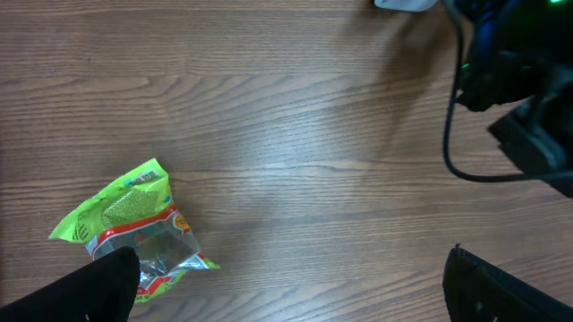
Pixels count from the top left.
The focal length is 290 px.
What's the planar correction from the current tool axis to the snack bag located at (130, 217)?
0.168 m left; 0.117 m down
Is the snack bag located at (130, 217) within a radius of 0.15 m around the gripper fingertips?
no
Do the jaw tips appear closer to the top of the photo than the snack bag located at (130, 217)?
no
